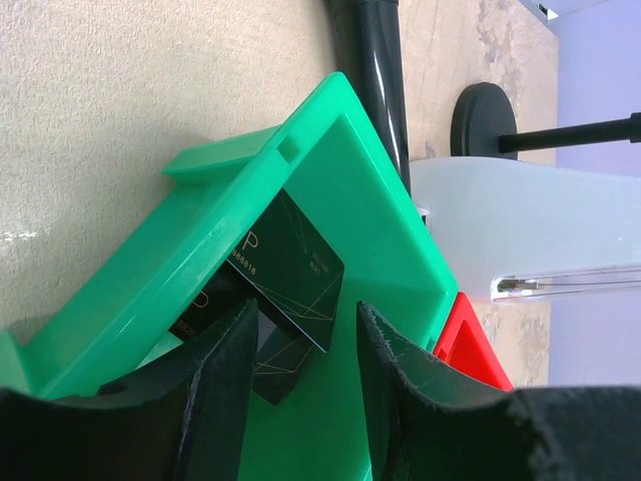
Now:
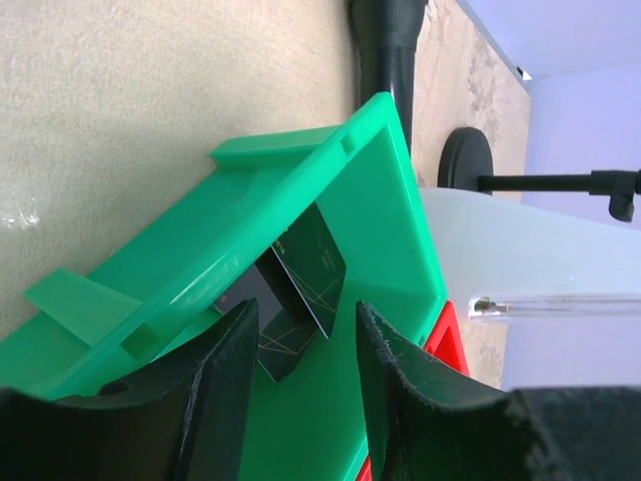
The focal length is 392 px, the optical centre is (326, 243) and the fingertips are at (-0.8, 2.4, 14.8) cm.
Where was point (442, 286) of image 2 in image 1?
[450, 279]
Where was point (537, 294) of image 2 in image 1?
[569, 268]
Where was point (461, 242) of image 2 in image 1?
[478, 217]
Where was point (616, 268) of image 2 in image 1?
out of view
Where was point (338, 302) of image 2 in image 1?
[335, 307]
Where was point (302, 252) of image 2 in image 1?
[280, 264]
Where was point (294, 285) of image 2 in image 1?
[274, 304]
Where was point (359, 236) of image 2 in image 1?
[347, 232]
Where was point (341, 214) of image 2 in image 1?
[322, 210]
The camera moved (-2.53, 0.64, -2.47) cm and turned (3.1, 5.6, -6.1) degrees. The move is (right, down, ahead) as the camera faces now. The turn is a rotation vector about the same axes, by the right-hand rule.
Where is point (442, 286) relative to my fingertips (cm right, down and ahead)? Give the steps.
In image 1: (450, 279)
Lens distortion: small
With the camera's turn undone = (450, 279) rotated by (-3.1, -5.6, 6.1) degrees = (404, 310)
Shift in x = 404 - 442 = -38 px
Pixels from centre = 404 - 326 = 78 px
Depth = (focal length · move right - pixels from centre · move ahead) / shift = (392 · (-2.53) - 78 · (-2.47)) / (-38) = (-991.76 - (-192.66)) / (-38) = -799.1 / (-38) = 21.0 cm
Right of the camera = (x - centre x) · depth / focal length = (442 - 326) · 21.0 / 392 = 6.2 cm
Down from the camera = (y - centre y) · depth / focal length = (286 - 243) · 21.0 / 392 = 2.3 cm
From the fingertips = (right, down, depth) - fingertips = (6.2, 2.3, 21.0) - (-0.8, 2.4, 14.8) = (7.0, -0.1, 6.2) cm
Between the fingers? no
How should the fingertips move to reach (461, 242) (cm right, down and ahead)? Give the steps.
In image 1: (478, 217)
Lens distortion: small
With the camera's turn undone = (478, 217) rotated by (-3.1, -5.6, 6.1) degrees = (436, 252)
Shift in x = 436 - 461 = -25 px
Pixels from centre = 436 - 326 = 110 px
Depth = (focal length · move right - pixels from centre · move ahead) / shift = (392 · (-2.53) - 110 · (-2.47)) / (-25) = (-991.76 - (-271.7)) / (-25) = -720.06 / (-25) = 28.8 cm
Right of the camera = (x - centre x) · depth / focal length = (461 - 326) · 28.8 / 392 = 9.9 cm
Down from the camera = (y - centre y) · depth / focal length = (242 - 243) · 28.8 / 392 = -0.1 cm
From the fingertips = (right, down, depth) - fingertips = (9.9, -0.1, 28.8) - (-0.8, 2.4, 14.8) = (10.7, -2.5, 14.0) cm
Between the fingers? no
